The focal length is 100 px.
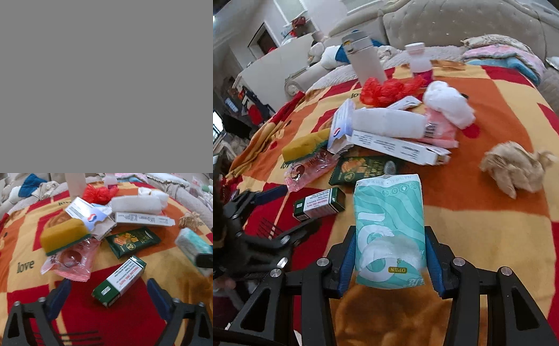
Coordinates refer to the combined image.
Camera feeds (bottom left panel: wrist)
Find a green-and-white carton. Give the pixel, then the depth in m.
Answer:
(120,280), 0.116 m

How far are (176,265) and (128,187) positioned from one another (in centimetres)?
40.3

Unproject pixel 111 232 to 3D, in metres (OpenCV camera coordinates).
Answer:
(0.009, -0.048, 0.177)

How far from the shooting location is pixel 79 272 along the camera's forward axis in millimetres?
116

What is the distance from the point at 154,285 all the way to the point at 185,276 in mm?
90

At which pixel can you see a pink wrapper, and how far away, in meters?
(71, 264), 0.120 meters

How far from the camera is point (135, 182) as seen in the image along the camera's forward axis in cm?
41.7

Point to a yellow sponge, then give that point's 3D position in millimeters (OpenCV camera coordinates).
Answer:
(65, 235), at (-50, -30, 113)

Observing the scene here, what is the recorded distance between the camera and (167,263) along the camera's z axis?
146 mm

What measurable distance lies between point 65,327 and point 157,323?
119mm

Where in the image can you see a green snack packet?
(133, 241)

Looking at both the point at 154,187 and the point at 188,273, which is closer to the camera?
the point at 188,273

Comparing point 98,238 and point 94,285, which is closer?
point 94,285

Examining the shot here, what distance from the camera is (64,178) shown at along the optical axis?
0.990 metres

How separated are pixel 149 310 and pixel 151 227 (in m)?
0.167

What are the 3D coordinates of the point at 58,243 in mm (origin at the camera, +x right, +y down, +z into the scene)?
(-60, -19, 113)

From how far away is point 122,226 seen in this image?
18.2 cm

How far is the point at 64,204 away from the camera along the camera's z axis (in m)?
0.282

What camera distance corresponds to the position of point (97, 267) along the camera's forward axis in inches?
5.99

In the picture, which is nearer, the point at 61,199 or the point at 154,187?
the point at 61,199

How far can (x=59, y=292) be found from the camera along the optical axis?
83mm
